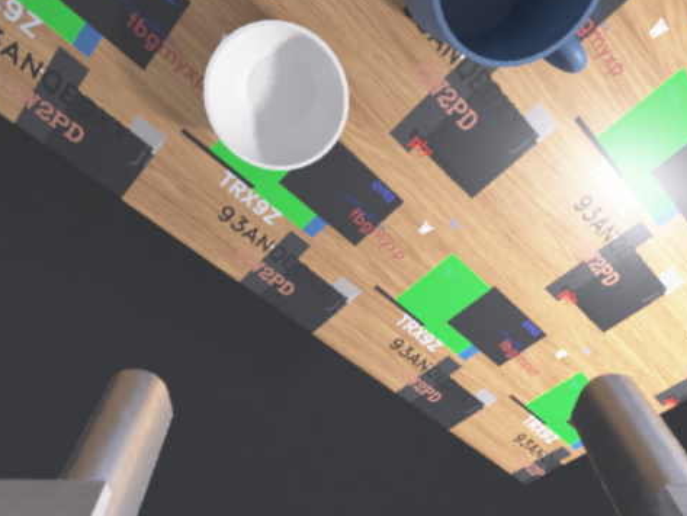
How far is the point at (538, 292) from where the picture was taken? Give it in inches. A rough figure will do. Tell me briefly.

The depth of the point at (538, 292) is 18 in.

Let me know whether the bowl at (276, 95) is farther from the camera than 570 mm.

no

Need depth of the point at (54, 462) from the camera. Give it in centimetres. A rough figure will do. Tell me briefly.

The depth of the point at (54, 462) is 167 cm.

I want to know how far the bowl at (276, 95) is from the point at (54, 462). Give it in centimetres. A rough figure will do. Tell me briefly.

The Euclidean distance from the bowl at (276, 95) to the point at (54, 462) measures 187 cm.

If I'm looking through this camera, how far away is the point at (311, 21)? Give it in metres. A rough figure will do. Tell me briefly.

Along the camera's viewing axis, the point at (311, 21) is 0.33 m out.

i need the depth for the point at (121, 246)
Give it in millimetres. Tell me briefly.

From where the picture was taken, the point at (121, 246) is about 1216 mm away.

